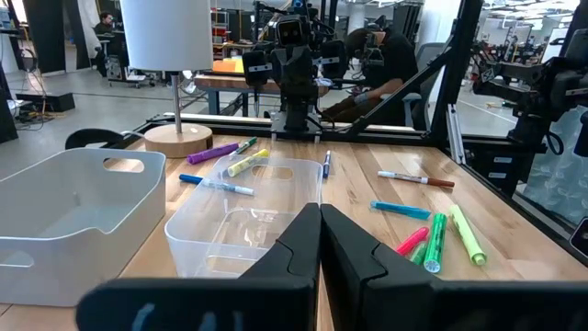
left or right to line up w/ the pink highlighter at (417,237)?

right

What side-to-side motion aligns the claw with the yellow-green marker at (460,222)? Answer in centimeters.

21.8 centimeters right

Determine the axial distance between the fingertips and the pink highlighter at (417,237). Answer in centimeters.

23.3 centimeters

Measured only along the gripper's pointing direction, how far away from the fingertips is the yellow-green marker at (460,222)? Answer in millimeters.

266 millimeters

